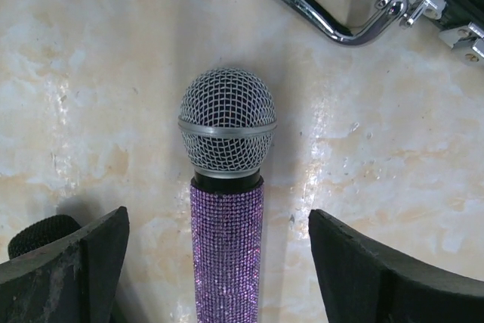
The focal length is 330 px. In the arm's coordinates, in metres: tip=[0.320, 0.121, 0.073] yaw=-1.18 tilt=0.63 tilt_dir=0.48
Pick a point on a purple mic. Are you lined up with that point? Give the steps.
Purple mic: pixel (227, 122)
Going straight down, the gripper lands at: (220, 203)
Error right in the image ≈ 0.004 m
Error up in the image ≈ 0.041 m
Image right, in the arm's axes = (cos(yaw), sin(yaw)) = (cos(-1.18), sin(-1.18)) = (0.381, -0.925)
Image up, in the arm's axes = (-sin(yaw), cos(yaw)) = (0.925, 0.381)
Move = error right × image right + error up × image up = 0.004 × (0.381, -0.925) + 0.041 × (0.925, 0.381) = (0.039, 0.012) m
Target = tip + move = (0.320, 0.121) + (0.039, 0.012) = (0.359, 0.133) m
Length of the move = √(0.039² + 0.012²) = 0.041 m
Lined up (within 0.02 m)? 0.041 ≥ 0.02, so no
